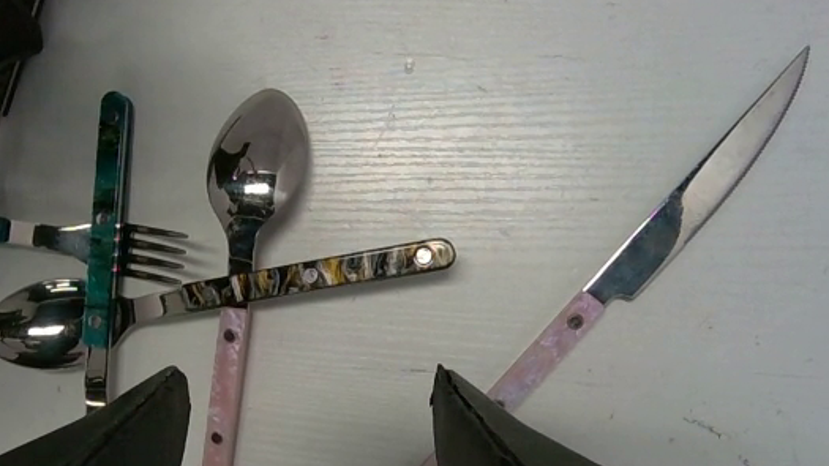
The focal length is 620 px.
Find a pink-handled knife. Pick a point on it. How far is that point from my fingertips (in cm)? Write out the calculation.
Where the fingertips would meet: at (308, 384), depth ~ 14.9 cm
Pink-handled knife: at (679, 215), depth ~ 24.1 cm
Forward = object depth - fingertip depth = 24.1 - 14.9 = 9.2 cm
Right of the fingertips ~ 14.2 cm
Down from the fingertips ~ -5.6 cm
Distance = sqrt(forward**2 + right**2 + down**2) = sqrt(9.2**2 + 14.2**2 + (-5.6)**2) = 17.8 cm
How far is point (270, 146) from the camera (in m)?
0.265
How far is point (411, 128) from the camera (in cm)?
26.1
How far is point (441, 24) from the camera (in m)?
0.257
